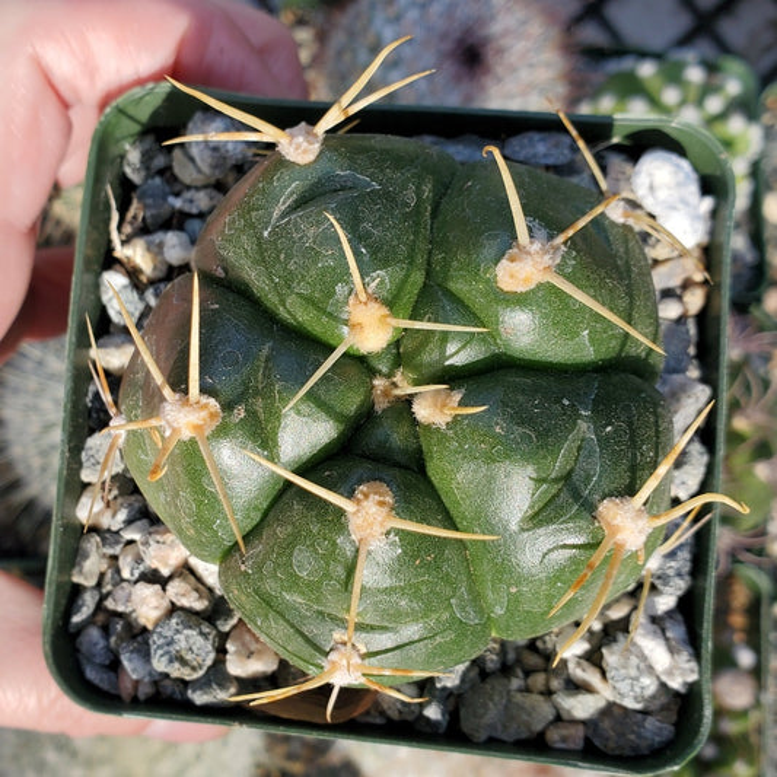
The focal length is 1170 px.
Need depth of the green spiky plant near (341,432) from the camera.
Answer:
Estimated at 113 mm.
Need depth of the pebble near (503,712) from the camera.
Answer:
Estimated at 136 mm.
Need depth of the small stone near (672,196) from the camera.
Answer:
Estimated at 141 mm.
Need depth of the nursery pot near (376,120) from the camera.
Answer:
Estimated at 144 mm.
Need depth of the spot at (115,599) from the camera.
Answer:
Estimated at 139 mm.
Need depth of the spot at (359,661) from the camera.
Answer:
Estimated at 110 mm.
